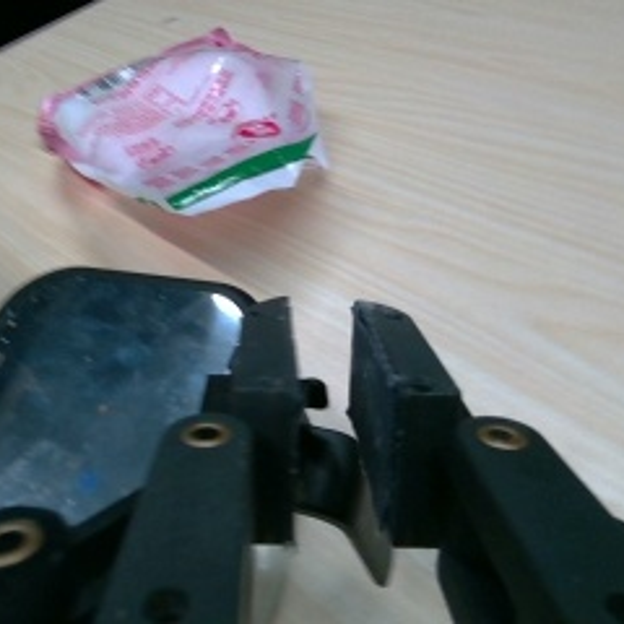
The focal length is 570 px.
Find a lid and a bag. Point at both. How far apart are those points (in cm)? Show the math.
Lid: at (74, 391), depth ≈ 13.1 cm
Bag: at (183, 118), depth ≈ 30.3 cm
Gap across the image ≈ 12.2 cm
Depth gap = 30.3 - 13.1 = 17.2 cm
Straight-line distance = √(gap across the image² + depth gap²) = √(12.2² + 17.2²) = 21.1 cm
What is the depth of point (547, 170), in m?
0.28
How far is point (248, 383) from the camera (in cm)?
7.7
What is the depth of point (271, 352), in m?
0.09
